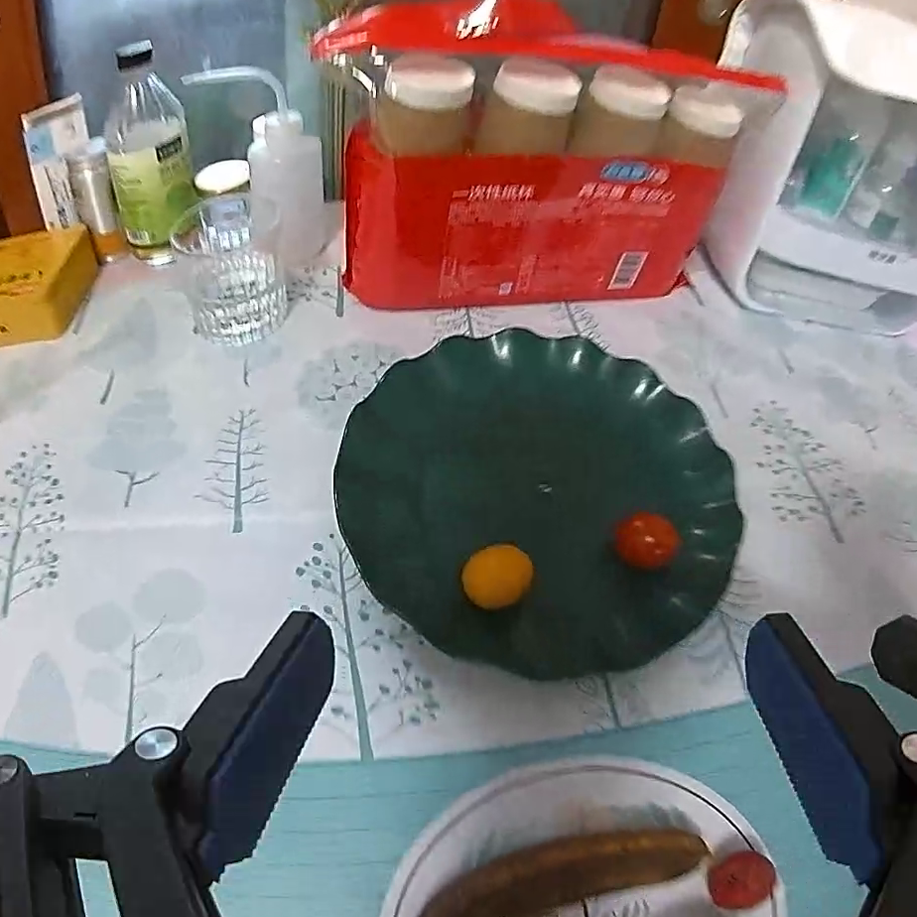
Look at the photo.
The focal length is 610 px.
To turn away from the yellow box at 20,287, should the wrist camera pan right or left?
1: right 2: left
1
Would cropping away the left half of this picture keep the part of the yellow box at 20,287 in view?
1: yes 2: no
2
